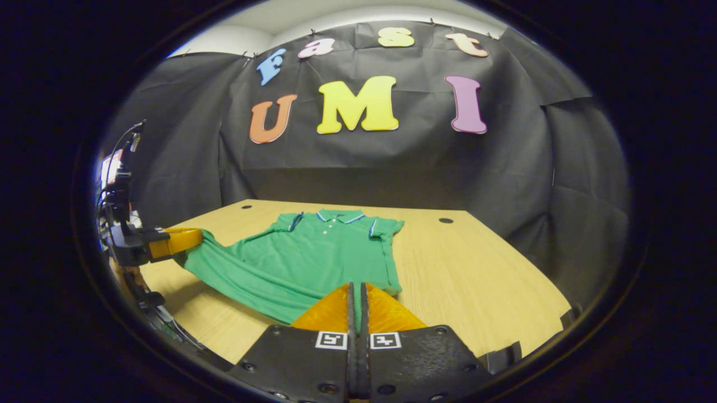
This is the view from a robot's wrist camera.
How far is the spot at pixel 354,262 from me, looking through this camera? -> 347 mm
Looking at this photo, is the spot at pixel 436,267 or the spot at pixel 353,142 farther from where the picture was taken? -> the spot at pixel 353,142
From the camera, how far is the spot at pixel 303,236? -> 453 mm
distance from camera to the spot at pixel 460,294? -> 232 mm
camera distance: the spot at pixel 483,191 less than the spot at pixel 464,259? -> no
